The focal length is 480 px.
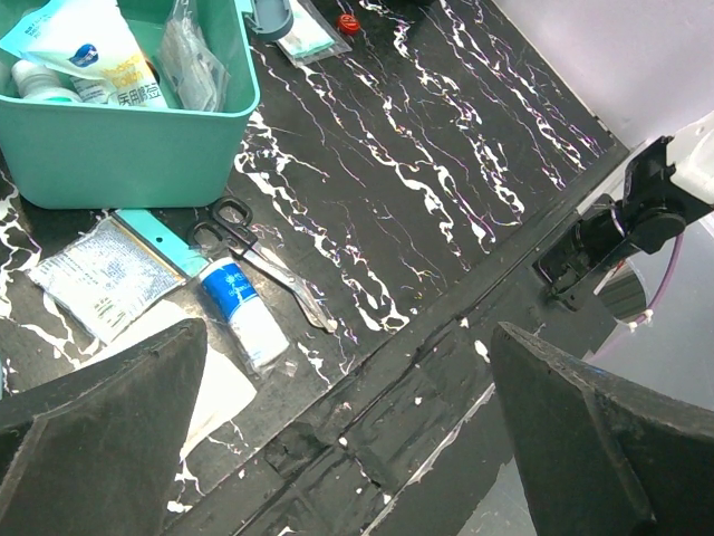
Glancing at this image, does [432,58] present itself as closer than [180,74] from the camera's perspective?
No

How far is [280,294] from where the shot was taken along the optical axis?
1.314 ft

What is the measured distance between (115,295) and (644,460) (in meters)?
0.34

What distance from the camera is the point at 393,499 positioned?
370 millimetres

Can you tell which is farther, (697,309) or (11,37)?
(697,309)

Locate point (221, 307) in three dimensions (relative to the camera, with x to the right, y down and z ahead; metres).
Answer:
(-0.101, 0.030, 0.360)

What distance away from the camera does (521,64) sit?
0.70m

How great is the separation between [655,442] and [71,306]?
348 mm

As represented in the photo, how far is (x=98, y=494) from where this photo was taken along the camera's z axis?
8.6cm

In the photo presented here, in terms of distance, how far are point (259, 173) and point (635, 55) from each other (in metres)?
0.60

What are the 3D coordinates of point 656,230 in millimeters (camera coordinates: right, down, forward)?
(295, -37, 473)

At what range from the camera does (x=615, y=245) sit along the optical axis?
52.3 cm

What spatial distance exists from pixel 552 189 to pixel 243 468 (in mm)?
489

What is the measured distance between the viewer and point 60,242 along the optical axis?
348mm

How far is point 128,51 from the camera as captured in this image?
0.34 m

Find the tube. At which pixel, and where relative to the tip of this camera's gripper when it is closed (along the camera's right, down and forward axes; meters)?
(240, 313), offset (-0.082, 0.014, 0.205)

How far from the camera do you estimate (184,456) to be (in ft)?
1.06

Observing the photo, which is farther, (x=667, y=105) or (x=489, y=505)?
(x=667, y=105)
